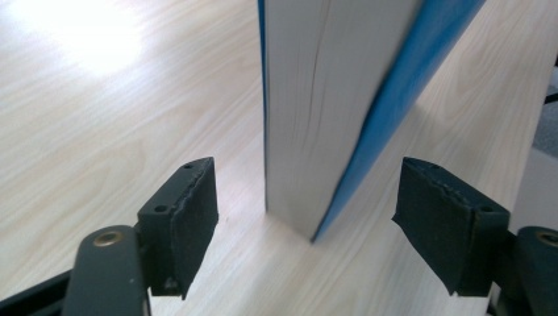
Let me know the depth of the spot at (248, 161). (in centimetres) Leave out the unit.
21.8
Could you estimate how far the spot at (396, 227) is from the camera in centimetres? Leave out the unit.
20.1
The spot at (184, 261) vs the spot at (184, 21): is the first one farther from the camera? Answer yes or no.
no
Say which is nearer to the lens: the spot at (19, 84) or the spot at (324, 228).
spot at (324, 228)
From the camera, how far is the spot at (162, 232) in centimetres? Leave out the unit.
6.8
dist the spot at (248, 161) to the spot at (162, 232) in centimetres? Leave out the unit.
15.1
